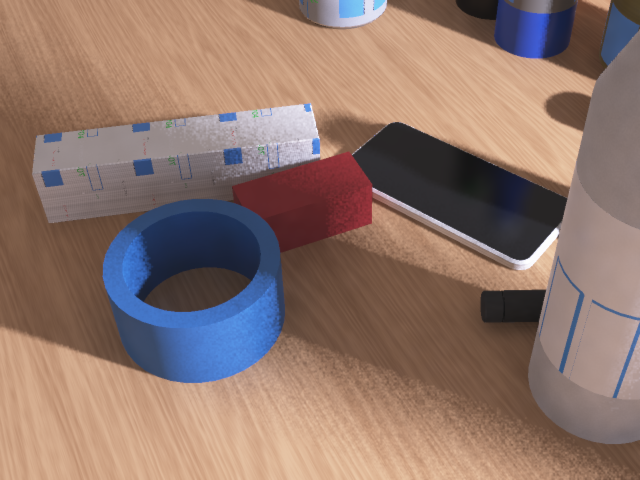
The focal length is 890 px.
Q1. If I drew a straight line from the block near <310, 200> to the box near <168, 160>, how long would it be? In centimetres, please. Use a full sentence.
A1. The distance separating the block near <310, 200> and the box near <168, 160> is roughly 9.5 centimetres.

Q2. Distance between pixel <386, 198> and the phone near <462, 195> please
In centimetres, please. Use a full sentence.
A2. Going straight from pixel <386, 198> to the phone near <462, 195> covers 4.9 centimetres.

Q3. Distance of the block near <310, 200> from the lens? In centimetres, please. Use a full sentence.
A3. In camera coordinates, the block near <310, 200> has a depth of 54.2 centimetres.

